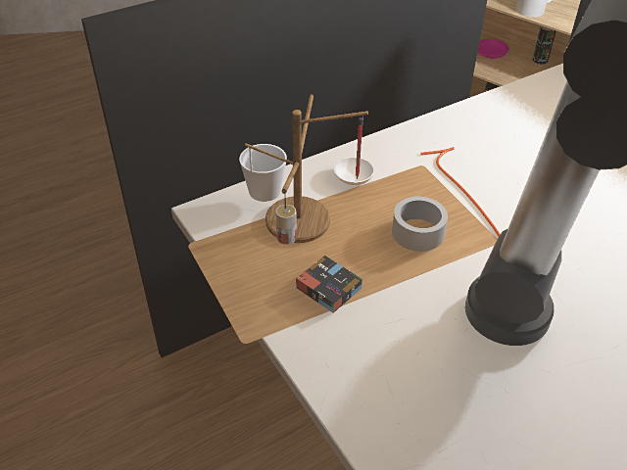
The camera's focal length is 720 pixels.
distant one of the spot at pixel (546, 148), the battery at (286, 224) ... battery at (286, 224)
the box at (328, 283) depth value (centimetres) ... 123
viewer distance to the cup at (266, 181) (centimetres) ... 132
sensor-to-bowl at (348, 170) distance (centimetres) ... 148
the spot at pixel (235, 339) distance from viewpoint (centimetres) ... 225
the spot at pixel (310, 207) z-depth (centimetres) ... 139
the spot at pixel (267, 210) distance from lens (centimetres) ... 138
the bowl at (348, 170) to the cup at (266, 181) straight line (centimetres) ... 22
